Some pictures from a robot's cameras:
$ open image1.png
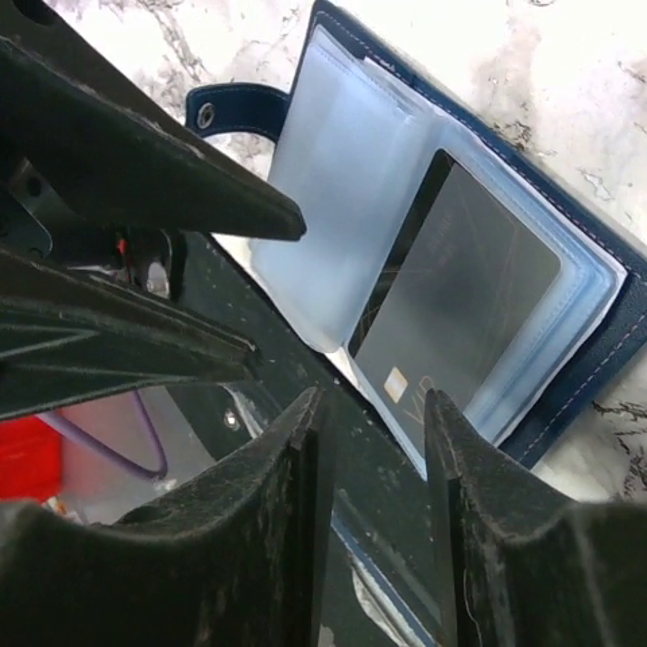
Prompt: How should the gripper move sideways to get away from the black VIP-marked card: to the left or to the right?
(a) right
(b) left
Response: (b) left

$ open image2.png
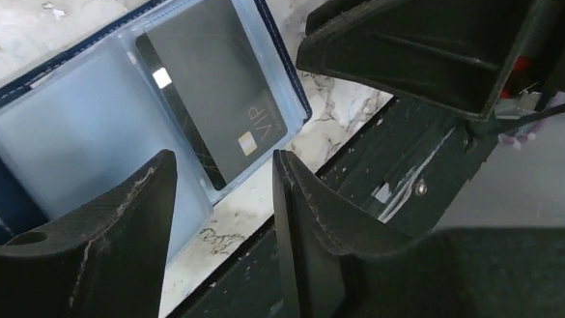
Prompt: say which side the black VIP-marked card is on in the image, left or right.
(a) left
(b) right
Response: (a) left

